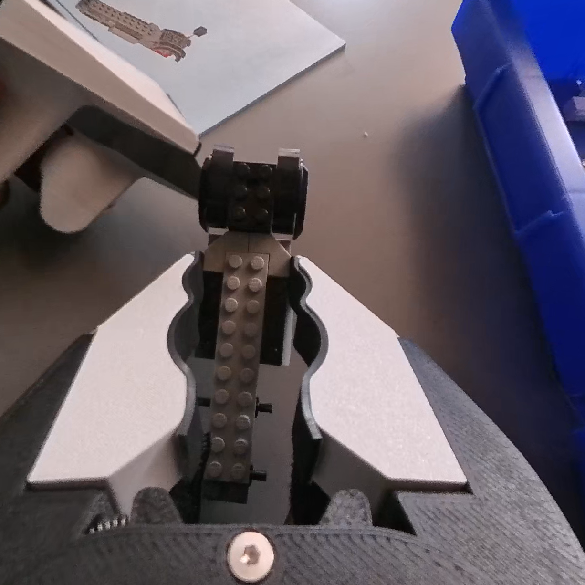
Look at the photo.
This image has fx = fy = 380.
Q1. Tell me whether the spot at pixel [415, 61] is closer to the camera than the spot at pixel [69, 483]. Format: JSON
A1. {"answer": false}

Q2. Measure how far the spot at pixel [398, 320] and the spot at pixel [575, 252] are from each other. Use millimeters. Format: JSON
A2. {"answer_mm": 68}

Q3. When you look at this picture and think about how far things are from the camera, which would you say is nearer, the spot at pixel [249, 154] or the spot at pixel [324, 307]? Format: JSON
A3. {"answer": "spot at pixel [324, 307]"}

Q4. In this image, is the spot at pixel [105, 475] over 90 mm away from the camera? Format: JSON
A4. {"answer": false}

Q5. How far away from the viewer does the spot at pixel [398, 320] sit (millimeters)? Format: JSON
A5. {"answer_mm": 184}

Q6. For this image, is the spot at pixel [575, 252] less than 90 mm away from the camera? Format: JSON
A6. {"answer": false}

Q7. Measure the spot at pixel [249, 154] to the spot at pixel [105, 475], straight line. Use millimeters. Format: JSON
A7. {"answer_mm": 187}

Q8. What is the Euclidean distance between the spot at pixel [69, 483] and the spot at pixel [324, 307] (millimeters)? Format: JSON
A8. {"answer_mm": 71}

